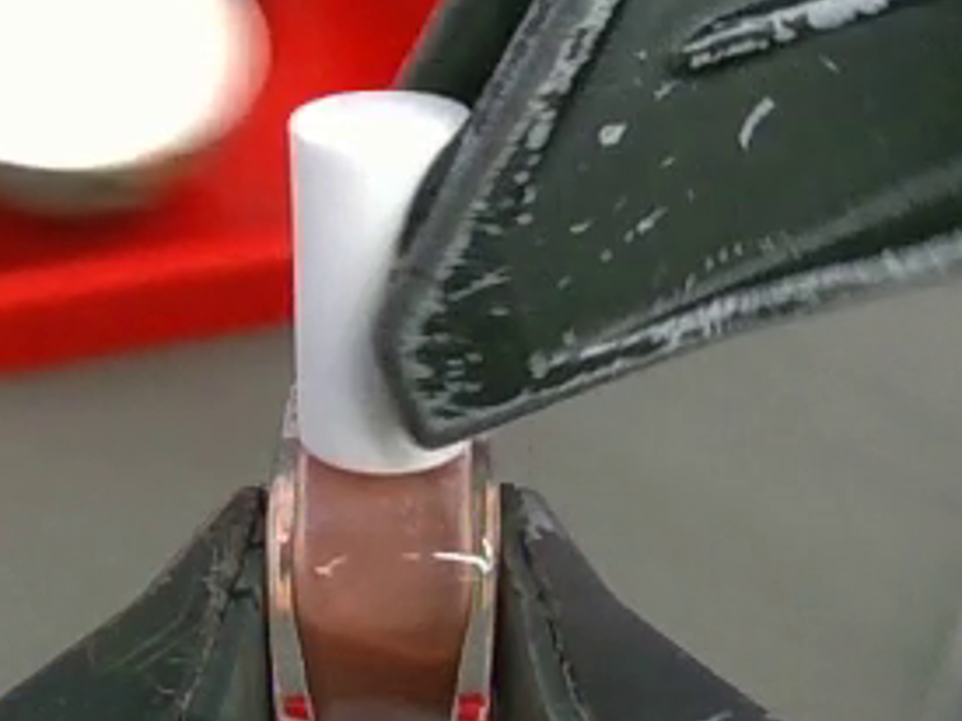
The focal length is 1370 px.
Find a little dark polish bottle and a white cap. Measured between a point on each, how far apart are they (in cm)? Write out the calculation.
Little dark polish bottle: at (379, 519), depth ~ 11.6 cm
White cap: at (365, 148), depth ~ 10.8 cm
Offset in the image plane ~ 3.0 cm
Depth offset = 11.6 - 10.8 = 0.8 cm
Straight-line distance = sqrt(offset in the image plane**2 + depth offset**2) = sqrt(3.0**2 + 0.8**2) = 3.1 cm
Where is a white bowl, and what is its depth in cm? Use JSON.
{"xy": [68, 54], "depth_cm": 58.8}
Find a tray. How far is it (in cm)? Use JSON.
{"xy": [5, 292], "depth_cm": 50.4}
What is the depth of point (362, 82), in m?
0.704
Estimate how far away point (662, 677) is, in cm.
9.4
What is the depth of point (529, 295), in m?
0.114
